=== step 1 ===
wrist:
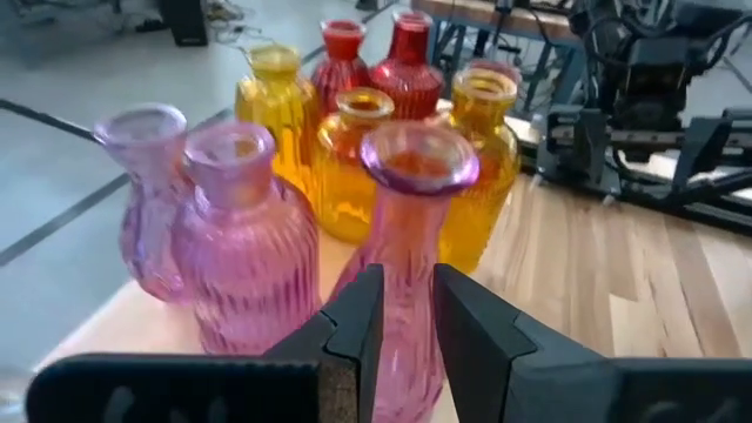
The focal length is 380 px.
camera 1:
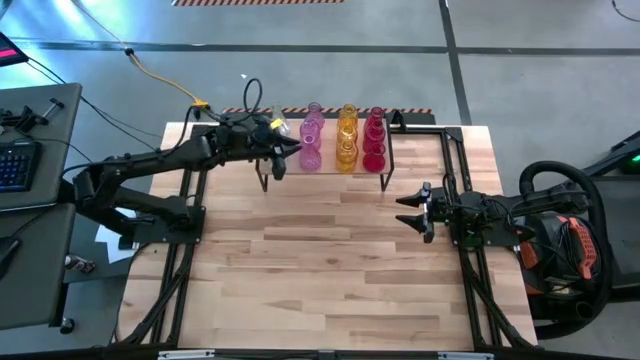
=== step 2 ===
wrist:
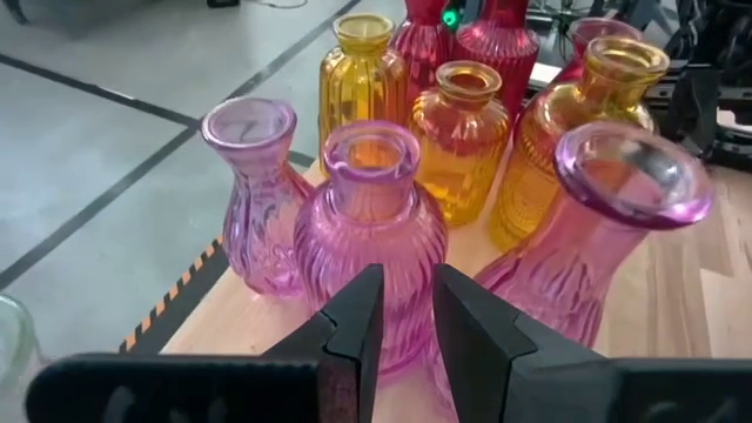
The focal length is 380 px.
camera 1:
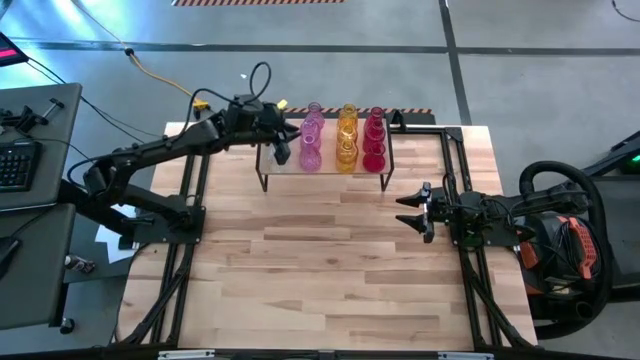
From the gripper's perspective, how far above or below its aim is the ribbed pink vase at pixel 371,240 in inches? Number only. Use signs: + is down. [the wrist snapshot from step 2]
-0.2

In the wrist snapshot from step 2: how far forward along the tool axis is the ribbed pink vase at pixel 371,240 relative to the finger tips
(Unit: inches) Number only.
0.7

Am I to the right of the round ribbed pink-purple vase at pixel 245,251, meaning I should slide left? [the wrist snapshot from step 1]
Yes

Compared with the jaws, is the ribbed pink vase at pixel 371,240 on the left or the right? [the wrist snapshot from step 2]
left

